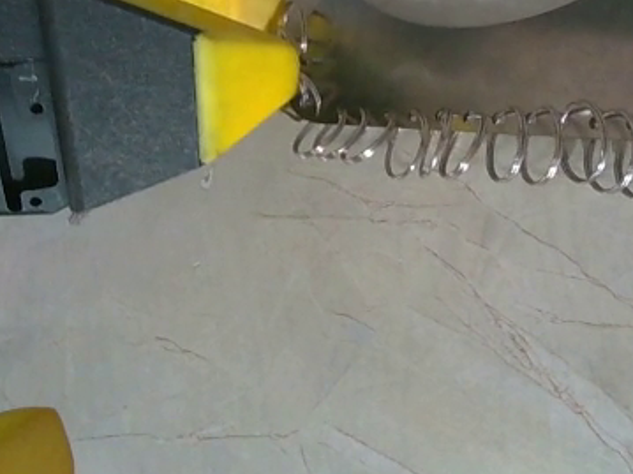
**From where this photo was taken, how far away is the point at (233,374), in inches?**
10.9 inches

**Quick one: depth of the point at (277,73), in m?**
0.188 meters

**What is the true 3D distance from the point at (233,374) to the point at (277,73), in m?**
0.132 meters

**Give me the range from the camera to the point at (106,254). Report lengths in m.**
0.332 meters

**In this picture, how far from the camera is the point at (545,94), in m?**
0.194 meters

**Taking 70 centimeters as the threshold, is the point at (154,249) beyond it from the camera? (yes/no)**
no

